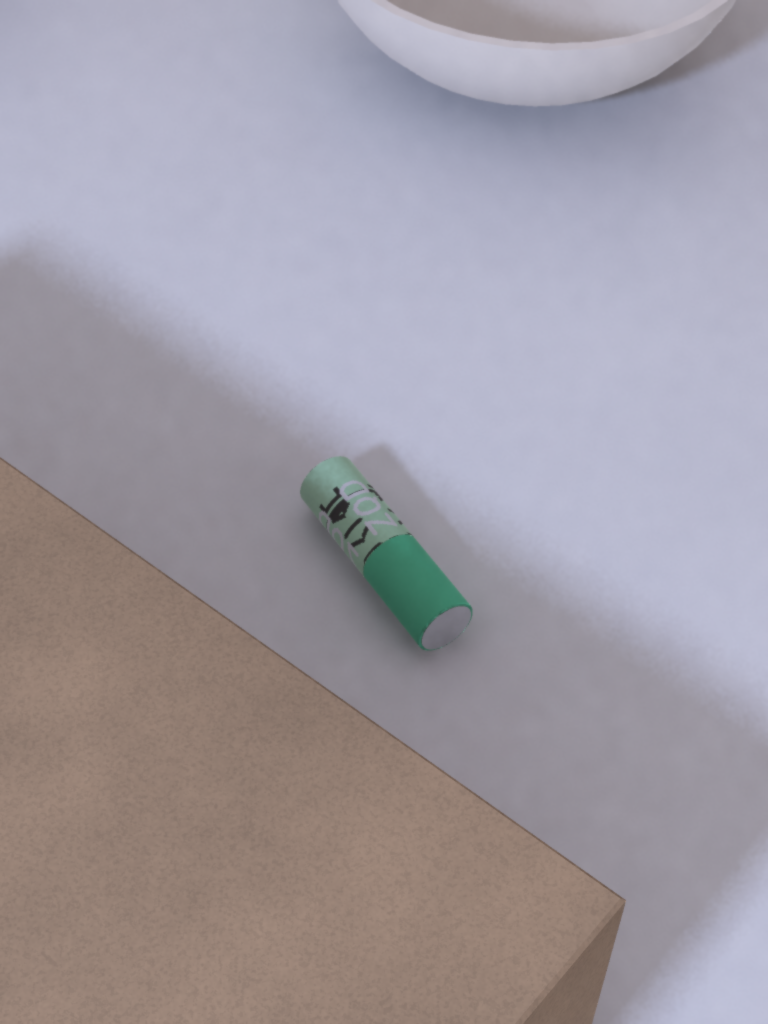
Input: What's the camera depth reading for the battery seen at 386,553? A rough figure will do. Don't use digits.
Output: forty-two centimetres
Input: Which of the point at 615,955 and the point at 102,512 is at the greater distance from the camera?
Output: the point at 102,512
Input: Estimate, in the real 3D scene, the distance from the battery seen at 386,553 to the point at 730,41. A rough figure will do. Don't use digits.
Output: twenty-three centimetres
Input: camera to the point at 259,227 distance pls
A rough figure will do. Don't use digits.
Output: fifty-one centimetres
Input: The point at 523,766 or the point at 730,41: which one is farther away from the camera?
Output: the point at 730,41
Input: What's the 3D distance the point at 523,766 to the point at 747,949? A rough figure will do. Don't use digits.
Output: six centimetres
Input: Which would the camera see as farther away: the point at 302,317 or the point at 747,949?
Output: the point at 302,317
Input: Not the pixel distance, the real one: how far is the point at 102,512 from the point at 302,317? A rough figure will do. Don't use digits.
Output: eight centimetres
